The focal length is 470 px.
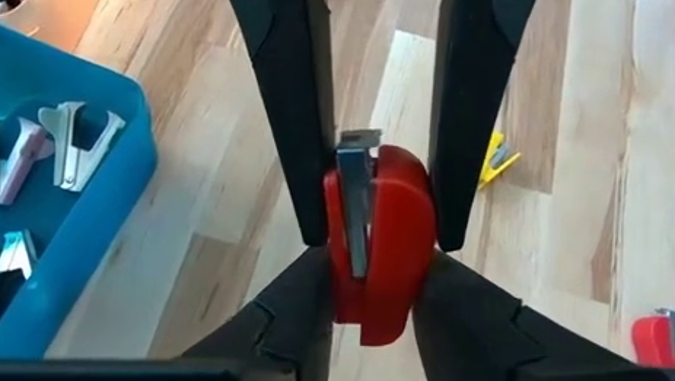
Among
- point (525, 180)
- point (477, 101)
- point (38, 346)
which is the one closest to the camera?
point (477, 101)

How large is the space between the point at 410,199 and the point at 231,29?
31.1cm

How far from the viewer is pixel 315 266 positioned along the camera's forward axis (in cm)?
9.1

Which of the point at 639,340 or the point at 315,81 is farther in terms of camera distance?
the point at 639,340

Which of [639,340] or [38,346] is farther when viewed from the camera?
[639,340]

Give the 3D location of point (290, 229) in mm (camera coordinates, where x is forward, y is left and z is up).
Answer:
(303, 30, -25)

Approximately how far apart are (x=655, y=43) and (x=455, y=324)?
41.9cm

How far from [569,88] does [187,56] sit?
0.948ft

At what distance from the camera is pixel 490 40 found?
0.259ft

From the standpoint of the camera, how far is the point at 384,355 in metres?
0.280

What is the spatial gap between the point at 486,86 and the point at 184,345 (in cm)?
24.8

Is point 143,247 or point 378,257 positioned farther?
point 143,247

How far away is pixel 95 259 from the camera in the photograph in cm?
27.8

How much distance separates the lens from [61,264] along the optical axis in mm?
244

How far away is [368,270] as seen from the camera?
92mm

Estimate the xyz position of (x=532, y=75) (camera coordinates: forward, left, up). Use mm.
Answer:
(365, -150, 89)

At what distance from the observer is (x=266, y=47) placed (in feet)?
0.276

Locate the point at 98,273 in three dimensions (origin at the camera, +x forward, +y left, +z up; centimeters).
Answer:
(28.3, 14.6, -5.1)

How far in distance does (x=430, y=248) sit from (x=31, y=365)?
6.9 centimetres

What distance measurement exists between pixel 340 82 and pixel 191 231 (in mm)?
150

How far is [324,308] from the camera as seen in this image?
0.083 meters

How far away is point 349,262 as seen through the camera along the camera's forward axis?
3.65 inches

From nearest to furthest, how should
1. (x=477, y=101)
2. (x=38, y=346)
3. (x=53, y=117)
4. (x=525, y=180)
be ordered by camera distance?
1. (x=477, y=101)
2. (x=38, y=346)
3. (x=53, y=117)
4. (x=525, y=180)
